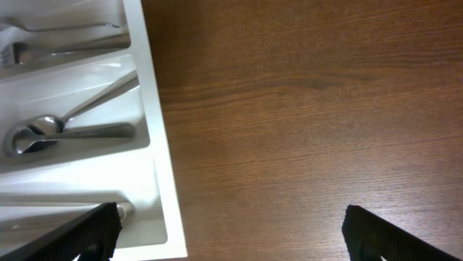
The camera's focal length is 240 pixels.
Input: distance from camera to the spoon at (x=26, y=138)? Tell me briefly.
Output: Roughly 303 mm.
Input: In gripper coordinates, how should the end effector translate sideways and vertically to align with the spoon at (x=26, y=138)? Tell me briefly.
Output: You'd move 266 mm to the left and 65 mm down.
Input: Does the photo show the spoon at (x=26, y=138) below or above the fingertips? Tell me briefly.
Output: In the photo, the spoon at (x=26, y=138) is above the fingertips.
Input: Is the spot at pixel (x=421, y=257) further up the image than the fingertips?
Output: No.
